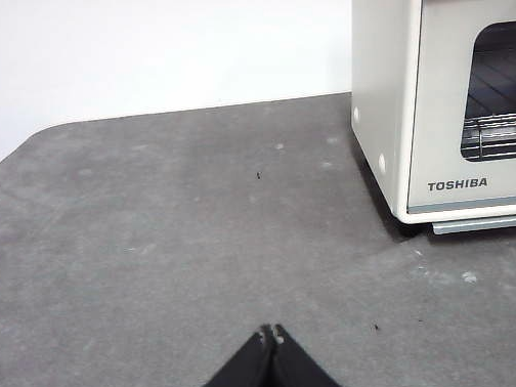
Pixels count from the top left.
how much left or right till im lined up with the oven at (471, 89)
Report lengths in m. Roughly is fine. 0.13 m right
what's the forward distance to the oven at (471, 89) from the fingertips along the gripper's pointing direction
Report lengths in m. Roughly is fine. ~0.21 m
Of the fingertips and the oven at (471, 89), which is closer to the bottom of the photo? the fingertips
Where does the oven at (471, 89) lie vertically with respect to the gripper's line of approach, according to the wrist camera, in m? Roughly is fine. 0.06 m up
